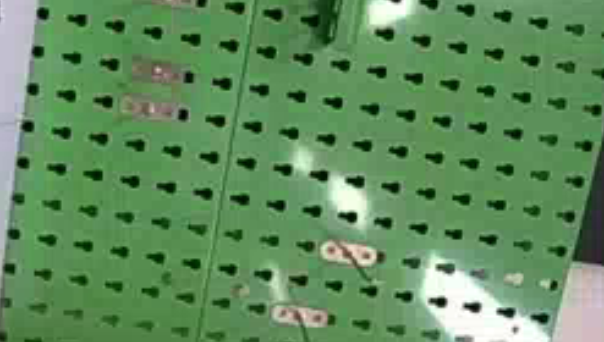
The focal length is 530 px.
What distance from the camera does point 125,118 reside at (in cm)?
75.8

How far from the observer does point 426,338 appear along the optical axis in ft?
2.94

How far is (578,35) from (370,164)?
36.2cm

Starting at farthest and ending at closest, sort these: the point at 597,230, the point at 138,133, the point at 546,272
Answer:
the point at 597,230, the point at 546,272, the point at 138,133

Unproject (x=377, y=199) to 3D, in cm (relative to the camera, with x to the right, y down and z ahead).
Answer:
(11.1, 4.1, 83.8)

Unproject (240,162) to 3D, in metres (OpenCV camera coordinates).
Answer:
(-0.097, -0.014, 0.819)

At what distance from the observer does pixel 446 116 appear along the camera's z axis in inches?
32.64

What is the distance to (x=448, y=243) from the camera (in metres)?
0.87

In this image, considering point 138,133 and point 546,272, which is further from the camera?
point 546,272

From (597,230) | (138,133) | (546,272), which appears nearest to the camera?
(138,133)

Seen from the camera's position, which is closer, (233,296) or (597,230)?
(233,296)

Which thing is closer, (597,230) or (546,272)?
(546,272)

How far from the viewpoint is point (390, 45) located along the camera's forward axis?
0.80 metres

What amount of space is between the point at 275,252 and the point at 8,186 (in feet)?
1.36

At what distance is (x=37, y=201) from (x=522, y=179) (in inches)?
29.19

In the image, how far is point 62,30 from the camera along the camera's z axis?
2.364 ft

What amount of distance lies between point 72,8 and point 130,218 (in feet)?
1.08

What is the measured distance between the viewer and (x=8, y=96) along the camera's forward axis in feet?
2.17

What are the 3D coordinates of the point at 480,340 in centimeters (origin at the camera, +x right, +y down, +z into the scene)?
(27.8, 26.9, 90.7)

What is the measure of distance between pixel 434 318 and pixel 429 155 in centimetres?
26.3

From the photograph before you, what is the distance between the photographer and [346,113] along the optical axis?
806 millimetres

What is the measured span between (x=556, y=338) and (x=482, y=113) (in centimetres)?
41.6

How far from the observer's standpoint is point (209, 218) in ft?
2.64
